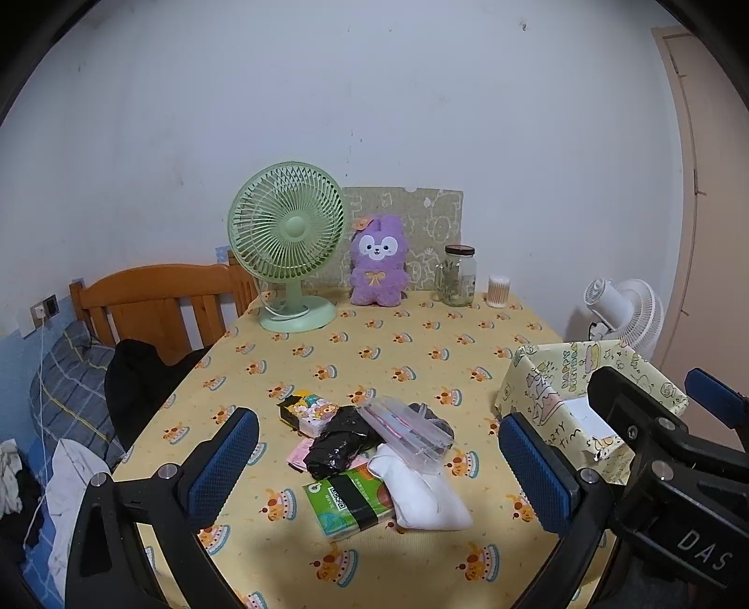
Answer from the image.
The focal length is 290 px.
Q: Out of the black plastic bag @ <347, 434> and the green desk fan, which is closer in?
A: the black plastic bag
Q: Does the purple plush toy surpass 19 centimetres in width? True or false?
A: false
Q: Which is the more faraway one, the green box or the wooden headboard?
A: the wooden headboard
Q: From the wooden headboard @ <141, 299>, how far is the green box @ <349, 502>, in centimetres? No need to be exact. Spell it out.
A: ninety-eight centimetres
